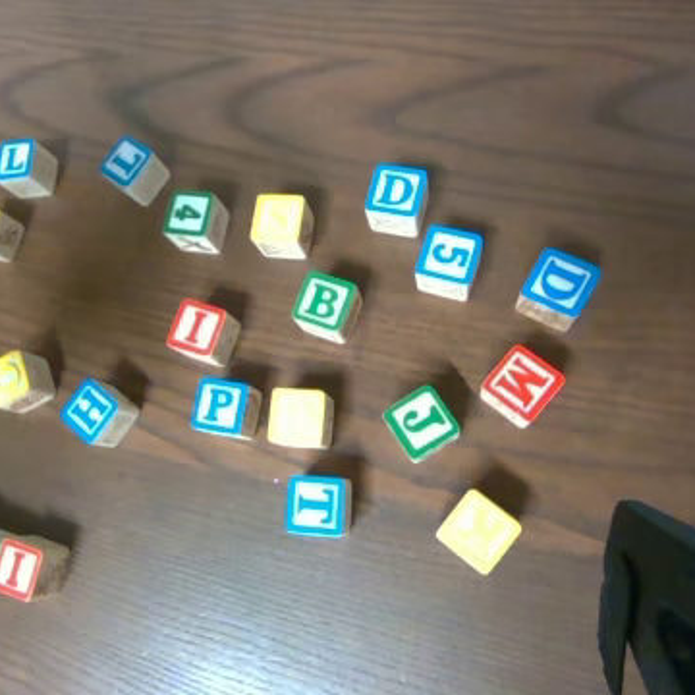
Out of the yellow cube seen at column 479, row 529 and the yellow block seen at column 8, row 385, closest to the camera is the yellow cube.
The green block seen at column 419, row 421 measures 29 millimetres across.
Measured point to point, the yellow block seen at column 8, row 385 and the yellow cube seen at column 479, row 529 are 295 millimetres apart.
